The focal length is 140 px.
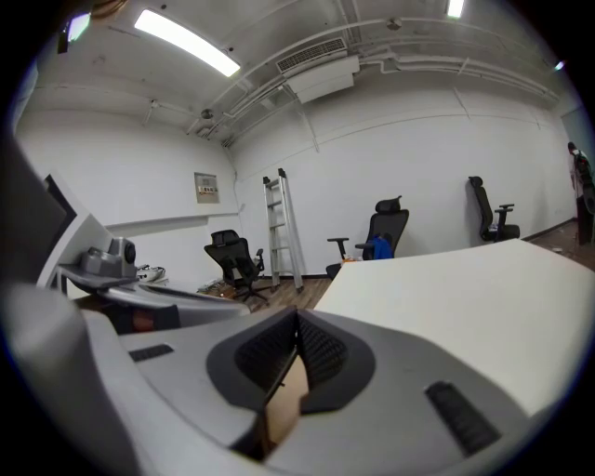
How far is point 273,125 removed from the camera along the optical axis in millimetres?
2146

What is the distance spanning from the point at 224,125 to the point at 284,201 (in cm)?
188.0

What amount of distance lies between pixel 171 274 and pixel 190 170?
1671 millimetres

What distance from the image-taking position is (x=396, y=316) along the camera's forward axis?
0.217 m

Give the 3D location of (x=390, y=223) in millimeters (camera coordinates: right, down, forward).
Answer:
(928, -124, 1211)

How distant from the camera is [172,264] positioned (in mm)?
1615

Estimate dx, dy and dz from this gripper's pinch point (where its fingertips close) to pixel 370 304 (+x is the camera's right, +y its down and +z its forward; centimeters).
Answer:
(17.9, 10.4, 17.5)

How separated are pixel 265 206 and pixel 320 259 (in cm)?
124.6

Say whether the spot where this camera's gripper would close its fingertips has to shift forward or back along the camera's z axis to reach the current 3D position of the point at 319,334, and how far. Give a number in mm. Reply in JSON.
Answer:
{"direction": "back", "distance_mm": 23}

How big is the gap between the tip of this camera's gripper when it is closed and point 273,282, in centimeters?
226.0

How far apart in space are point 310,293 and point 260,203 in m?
1.762

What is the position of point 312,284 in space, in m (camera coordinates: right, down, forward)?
(0.270, 0.763, 2.119)

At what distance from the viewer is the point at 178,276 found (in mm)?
1668

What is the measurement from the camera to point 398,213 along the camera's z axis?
114.2 centimetres

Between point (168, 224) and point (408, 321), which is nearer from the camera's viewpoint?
point (408, 321)

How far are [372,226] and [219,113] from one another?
2.858m

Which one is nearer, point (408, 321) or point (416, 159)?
point (408, 321)

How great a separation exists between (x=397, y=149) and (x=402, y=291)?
6.862 ft

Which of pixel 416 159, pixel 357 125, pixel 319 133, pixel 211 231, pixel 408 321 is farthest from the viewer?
pixel 211 231

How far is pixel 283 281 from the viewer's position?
2462 mm

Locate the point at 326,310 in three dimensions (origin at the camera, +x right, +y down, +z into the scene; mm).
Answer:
(73, 176, 303)

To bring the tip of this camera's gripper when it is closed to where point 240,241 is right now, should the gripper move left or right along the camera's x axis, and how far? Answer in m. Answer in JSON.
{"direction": "left", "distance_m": 0.597}

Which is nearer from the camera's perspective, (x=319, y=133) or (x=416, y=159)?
(x=416, y=159)

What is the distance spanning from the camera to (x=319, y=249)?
2.192 metres

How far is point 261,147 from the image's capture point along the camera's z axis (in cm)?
232.5

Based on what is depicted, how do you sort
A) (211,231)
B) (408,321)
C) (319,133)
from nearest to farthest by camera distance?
(408,321)
(319,133)
(211,231)

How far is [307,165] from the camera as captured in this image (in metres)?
2.050
